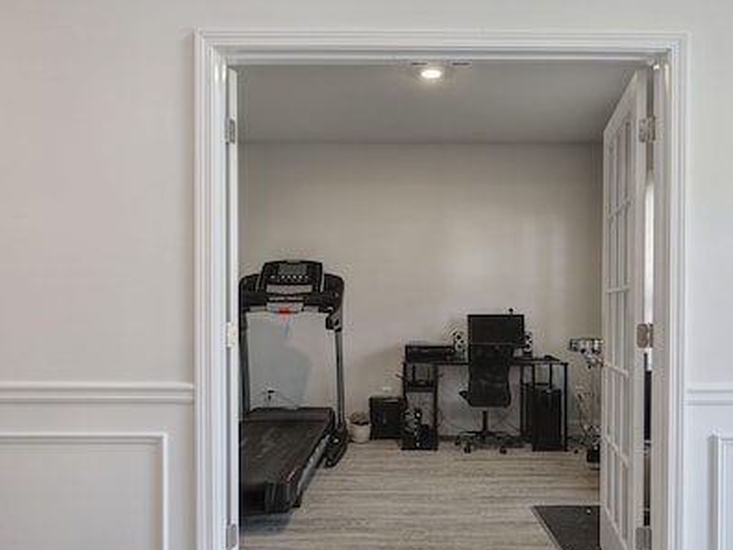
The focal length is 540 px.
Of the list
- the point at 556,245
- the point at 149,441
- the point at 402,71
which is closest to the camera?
the point at 149,441

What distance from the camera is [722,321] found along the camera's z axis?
5.82ft

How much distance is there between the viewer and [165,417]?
1934mm

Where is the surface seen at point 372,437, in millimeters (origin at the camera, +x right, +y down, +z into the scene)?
(75, 1563, 5016)

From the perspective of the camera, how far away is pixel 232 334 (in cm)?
202

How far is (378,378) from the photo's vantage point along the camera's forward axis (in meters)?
5.29

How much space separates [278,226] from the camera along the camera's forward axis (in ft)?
18.0

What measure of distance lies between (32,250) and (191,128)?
71 cm

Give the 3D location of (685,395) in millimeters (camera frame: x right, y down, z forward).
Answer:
(1116, 420, 1750)

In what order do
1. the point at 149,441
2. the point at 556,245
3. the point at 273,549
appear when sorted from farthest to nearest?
the point at 556,245 > the point at 273,549 > the point at 149,441

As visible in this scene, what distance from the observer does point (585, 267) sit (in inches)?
201

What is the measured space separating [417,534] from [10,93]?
2.69m

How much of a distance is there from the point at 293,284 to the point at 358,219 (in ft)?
3.48

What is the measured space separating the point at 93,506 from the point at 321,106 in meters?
3.35

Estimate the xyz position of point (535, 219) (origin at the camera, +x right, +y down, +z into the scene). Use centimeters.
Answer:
(167, -53, 518)

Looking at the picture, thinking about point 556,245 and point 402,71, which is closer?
point 402,71

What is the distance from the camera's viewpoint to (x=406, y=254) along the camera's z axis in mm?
5318

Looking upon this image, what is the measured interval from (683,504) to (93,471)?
2.09 m

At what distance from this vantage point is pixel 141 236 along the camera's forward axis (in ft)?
6.53

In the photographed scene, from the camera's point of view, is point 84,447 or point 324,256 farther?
point 324,256

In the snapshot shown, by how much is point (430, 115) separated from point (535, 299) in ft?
6.58

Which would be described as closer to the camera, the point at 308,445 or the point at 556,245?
the point at 308,445

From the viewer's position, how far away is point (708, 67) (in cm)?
184
